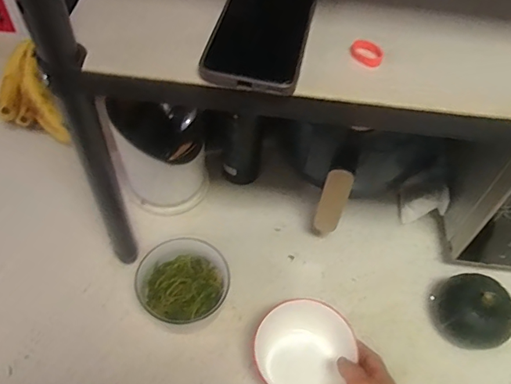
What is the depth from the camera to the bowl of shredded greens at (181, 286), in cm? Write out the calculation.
Edge pixels: (134, 281), (230, 281)
Actual size across the line of sight ≈ 12.1 cm
Apparent size = 230 - 134 = 96 px
Focal length ≈ 460 px
Distance = focal length × actual size / apparent size = 460 × 12.1 / 96 = 58.0 cm
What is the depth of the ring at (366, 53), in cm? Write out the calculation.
Edge pixels: (350, 45), (381, 62)
Actual size across the line of sight ≈ 3.0 cm
Apparent size = √((381 - 350)² + (62 - 45)²) = 35 px
Distance = focal length × actual size / apparent size = 460 × 3.0 / 35 = 39.4 cm
